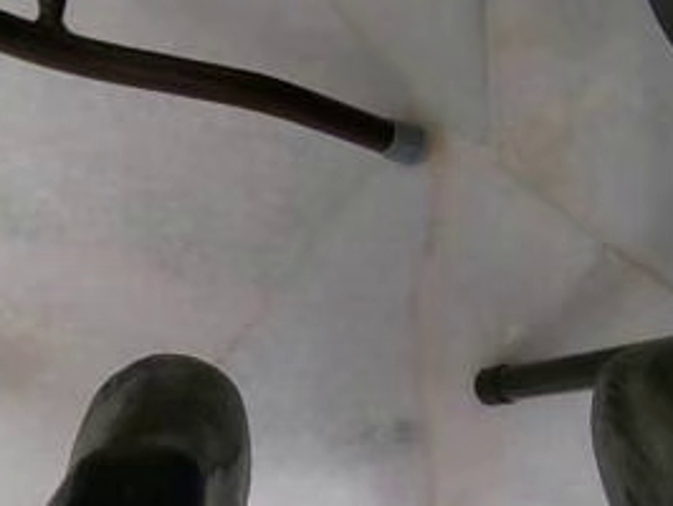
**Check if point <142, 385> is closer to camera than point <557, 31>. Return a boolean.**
True

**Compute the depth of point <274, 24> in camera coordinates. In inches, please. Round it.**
28 inches.

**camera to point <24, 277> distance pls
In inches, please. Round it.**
26 inches.

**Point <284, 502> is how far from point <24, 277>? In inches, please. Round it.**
9 inches.

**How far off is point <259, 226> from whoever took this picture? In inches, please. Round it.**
27 inches.

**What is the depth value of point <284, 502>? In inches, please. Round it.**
25 inches.

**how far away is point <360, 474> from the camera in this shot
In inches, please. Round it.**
25 inches.

